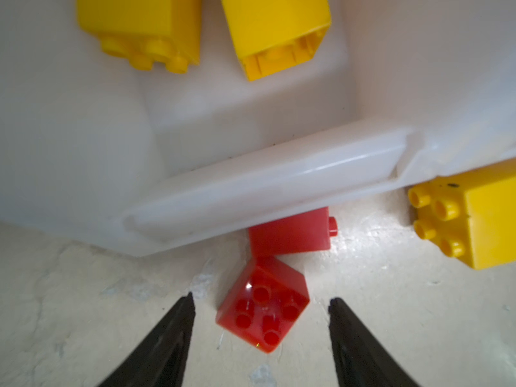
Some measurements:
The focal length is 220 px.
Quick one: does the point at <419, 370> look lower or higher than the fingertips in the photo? lower
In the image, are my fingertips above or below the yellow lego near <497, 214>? below
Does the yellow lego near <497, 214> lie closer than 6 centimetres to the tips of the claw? no
